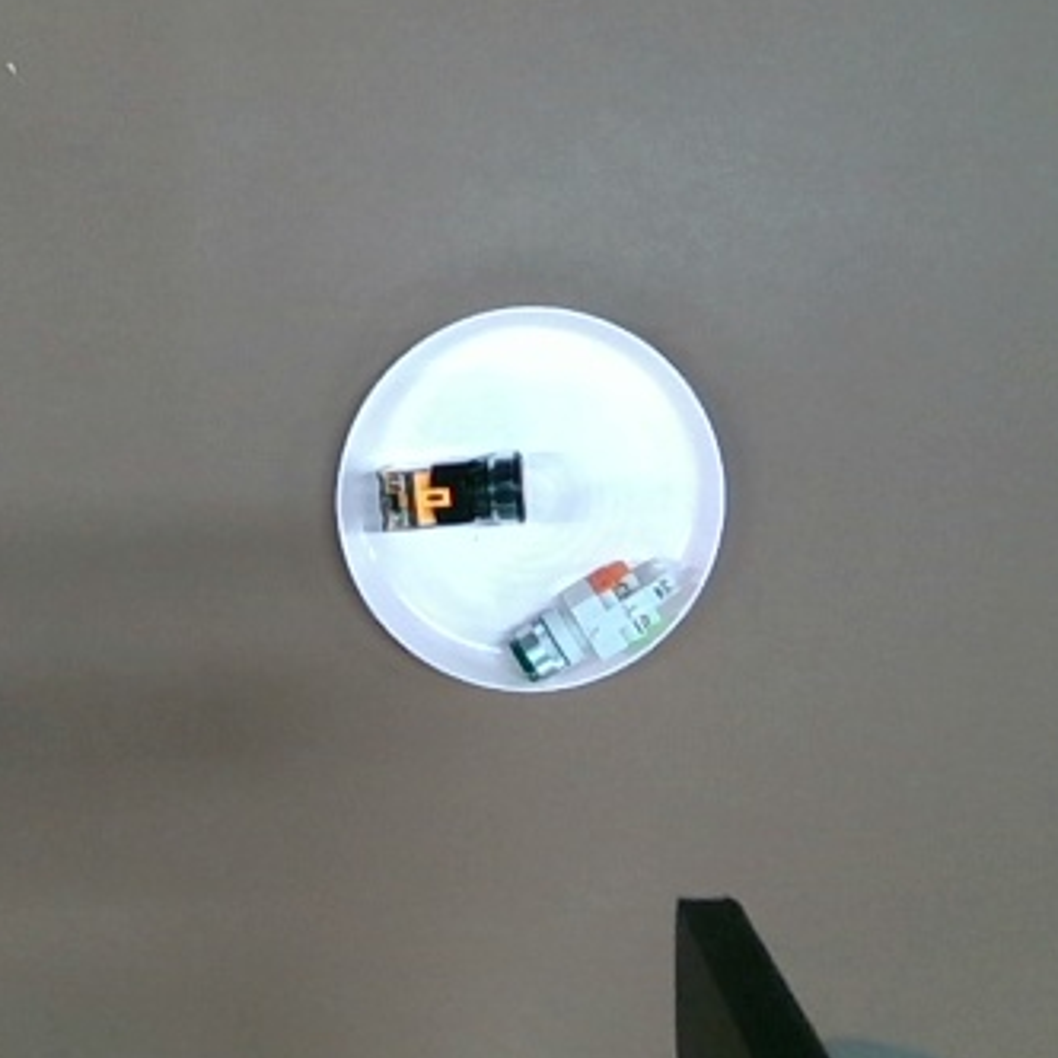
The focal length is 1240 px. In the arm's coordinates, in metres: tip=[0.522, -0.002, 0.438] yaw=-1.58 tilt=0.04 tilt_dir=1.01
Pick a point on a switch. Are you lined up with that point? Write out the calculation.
Switch: pixel (441, 498)
Where the gripper would land: (392, 522)
Offset right in the image ~ 0.023 m
Offset up in the image ~ 0.011 m
Image right, in the arm's axes = (cos(yaw), sin(yaw)) = (cos(-1.58), sin(-1.58)) = (-0.009, -1.000)
Image up, in the arm's axes = (-sin(yaw), cos(yaw)) = (1.000, -0.009)
Move = offset right * image right + offset up * image up = 0.023 * (-0.009, -1.000) + 0.011 * (1.000, -0.009) = (0.011, -0.023) m
Target = tip + move = (0.522, -0.002) + (0.011, -0.023) = (0.533, -0.025) m
Length of the move = sqrt(0.011**2 + (-0.023)**2) = 0.025 m
Lined up (within 0.02 m)? 0.025 >= 0.02, so no
